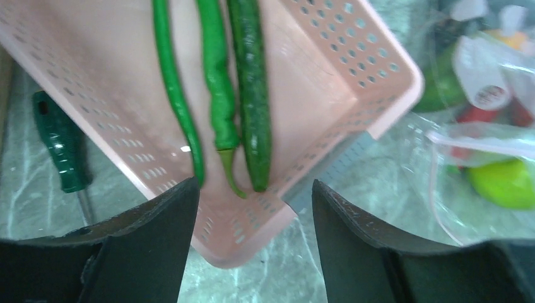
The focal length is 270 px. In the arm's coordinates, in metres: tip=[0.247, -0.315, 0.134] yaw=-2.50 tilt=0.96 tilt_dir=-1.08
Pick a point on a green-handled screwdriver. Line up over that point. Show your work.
Green-handled screwdriver: pixel (60, 148)
Spot straight below the gripper: (236, 178)
Gap right in the picture ≈ -0.146 m
Gap up in the picture ≈ 0.025 m
Picture right, in the arm's axes = (cos(yaw), sin(yaw)) = (cos(-2.50), sin(-2.50)) = (-0.801, -0.598)
Picture up, in the arm's axes = (-sin(yaw), cos(yaw)) = (0.598, -0.801)
Move = gap right × picture right + gap up × picture up = -0.146 × (-0.801, -0.598) + 0.025 × (0.598, -0.801) = (0.132, 0.067) m
Goal = tip + move = (0.247, -0.315) + (0.132, 0.067) = (0.379, -0.248) m
Distance to move = √(0.132² + 0.067²) = 0.148 m
Lined up before moving (within 0.02 m)? 0.148 ≥ 0.02, so no
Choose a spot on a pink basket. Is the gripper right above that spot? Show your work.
Pink basket: pixel (353, 82)
Spot straight below the gripper: (236, 178)
Gap right in the picture ≈ 0.115 m
Gap up in the picture ≈ 0.097 m
Picture right, in the arm's axes = (cos(yaw), sin(yaw)) = (cos(-2.50), sin(-2.50)) = (-0.801, -0.598)
Picture up, in the arm's axes = (-sin(yaw), cos(yaw)) = (0.598, -0.801)
Move = gap right × picture right + gap up × picture up = 0.115 × (-0.801, -0.598) + 0.097 × (0.598, -0.801) = (-0.034, -0.146) m
Goal = tip + move = (0.247, -0.315) + (-0.034, -0.146) = (0.213, -0.461) m
Distance to move = √((-0.034)² + (-0.146)²) = 0.150 m
Lined up (within 0.02 m)? 0.150 ≥ 0.02, so no
